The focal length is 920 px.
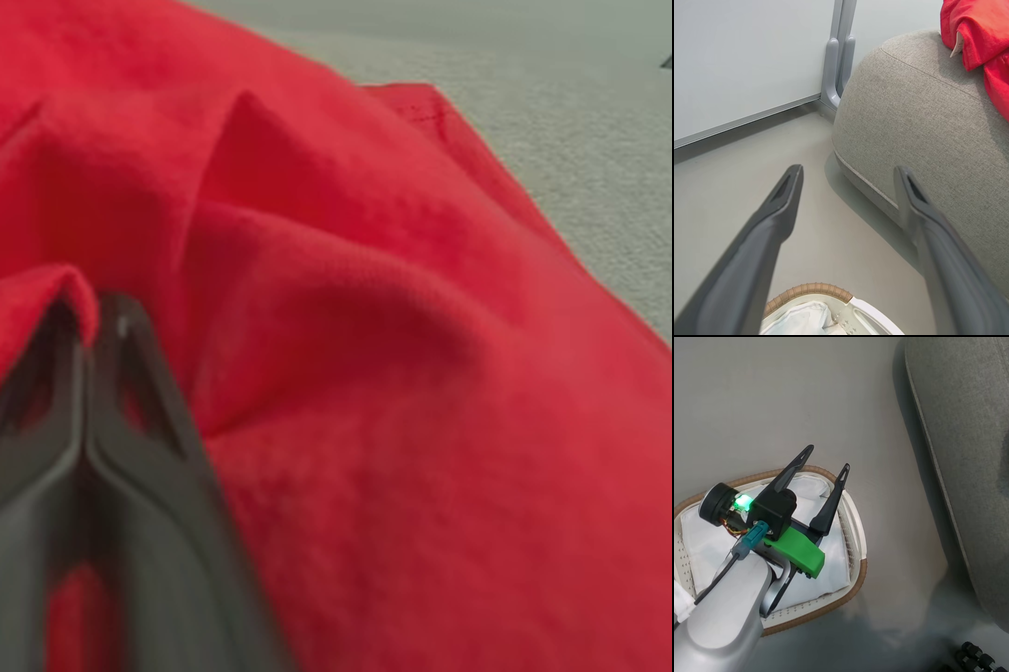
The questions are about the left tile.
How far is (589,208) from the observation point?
0.34 meters

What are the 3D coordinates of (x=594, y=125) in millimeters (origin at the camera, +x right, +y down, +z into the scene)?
(99, -84, 396)

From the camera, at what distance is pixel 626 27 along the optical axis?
3.384ft

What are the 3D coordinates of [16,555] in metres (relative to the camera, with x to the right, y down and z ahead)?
(-0.024, 0.018, 0.069)

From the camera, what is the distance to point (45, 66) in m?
0.12

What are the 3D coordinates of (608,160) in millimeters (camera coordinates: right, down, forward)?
(97, -66, 375)

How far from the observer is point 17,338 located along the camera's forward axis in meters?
0.09

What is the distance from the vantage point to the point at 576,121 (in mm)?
390

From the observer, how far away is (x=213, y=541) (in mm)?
74

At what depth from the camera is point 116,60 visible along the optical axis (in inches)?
5.02

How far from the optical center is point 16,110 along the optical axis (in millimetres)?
115

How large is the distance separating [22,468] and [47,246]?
32 millimetres

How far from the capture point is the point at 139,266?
10.2cm
